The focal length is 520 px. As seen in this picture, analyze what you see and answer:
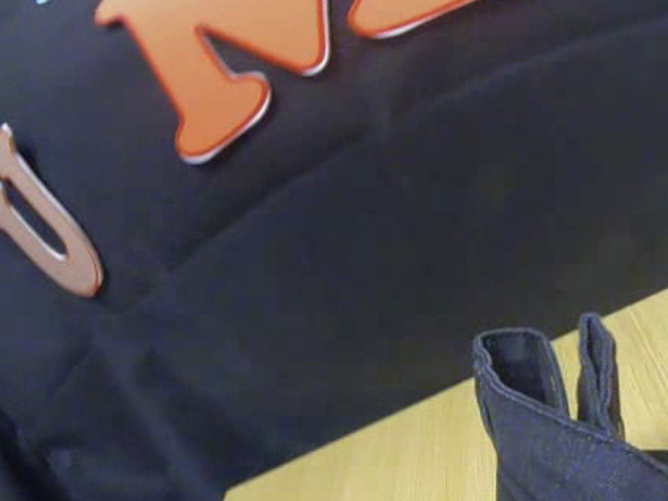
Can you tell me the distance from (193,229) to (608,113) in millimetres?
398

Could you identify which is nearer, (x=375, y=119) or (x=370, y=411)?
(x=375, y=119)

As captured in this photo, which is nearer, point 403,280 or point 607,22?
point 607,22

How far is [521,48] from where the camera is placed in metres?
0.372

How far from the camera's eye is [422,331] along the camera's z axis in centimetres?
50.5

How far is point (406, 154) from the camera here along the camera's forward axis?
0.441m

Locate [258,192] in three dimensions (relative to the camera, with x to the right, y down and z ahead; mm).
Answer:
(-74, -62, 473)

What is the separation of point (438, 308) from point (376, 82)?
0.831 feet

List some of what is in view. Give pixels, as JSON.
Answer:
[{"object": "bunched jeans", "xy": [580, 495]}]

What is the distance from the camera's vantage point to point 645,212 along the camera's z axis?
403mm

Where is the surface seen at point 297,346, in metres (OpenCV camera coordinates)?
(-0.041, 0.112, 0.542)

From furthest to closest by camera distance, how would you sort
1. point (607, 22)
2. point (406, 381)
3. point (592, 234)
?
point (406, 381), point (592, 234), point (607, 22)

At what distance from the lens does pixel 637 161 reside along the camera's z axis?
386 mm

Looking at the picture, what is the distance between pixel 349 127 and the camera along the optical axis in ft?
1.439

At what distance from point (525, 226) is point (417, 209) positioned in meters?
0.101

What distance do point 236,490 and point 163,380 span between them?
0.670 ft

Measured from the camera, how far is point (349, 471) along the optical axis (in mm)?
490

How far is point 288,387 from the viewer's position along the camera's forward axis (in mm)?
568
